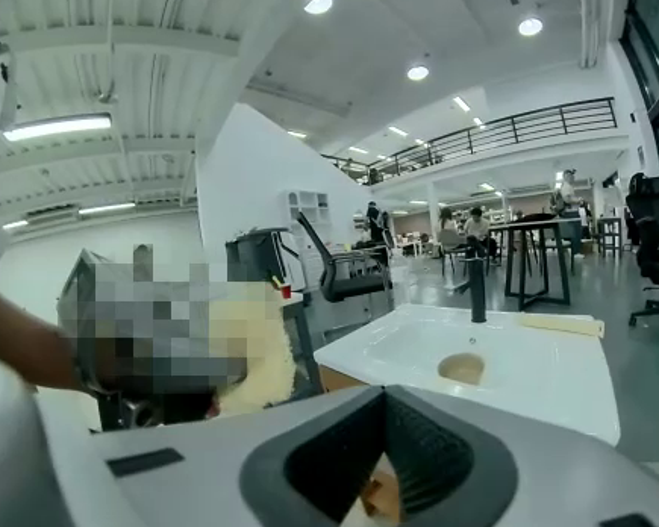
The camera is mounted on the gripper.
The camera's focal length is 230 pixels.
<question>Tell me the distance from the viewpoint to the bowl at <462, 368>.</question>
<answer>roughly 462 millimeters</answer>
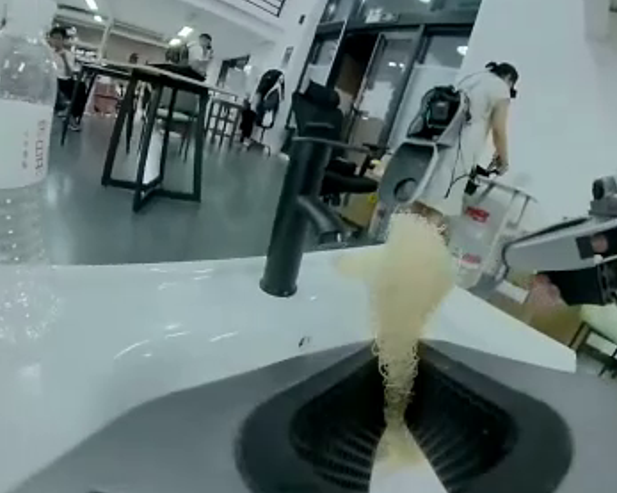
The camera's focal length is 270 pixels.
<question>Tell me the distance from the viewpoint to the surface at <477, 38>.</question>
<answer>roughly 1822 millimeters</answer>
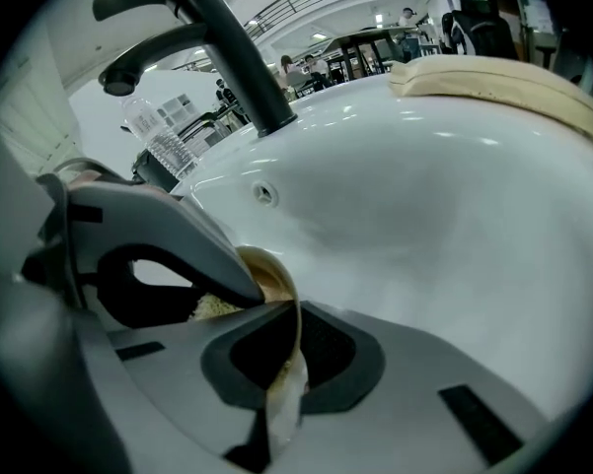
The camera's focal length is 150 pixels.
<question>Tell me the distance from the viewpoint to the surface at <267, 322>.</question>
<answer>roughly 75 millimeters</answer>
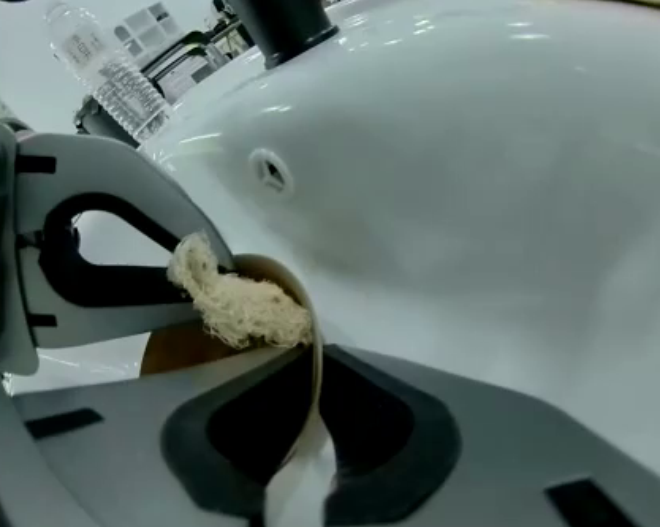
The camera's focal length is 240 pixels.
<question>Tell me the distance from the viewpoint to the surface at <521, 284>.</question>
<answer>roughly 78 millimeters</answer>
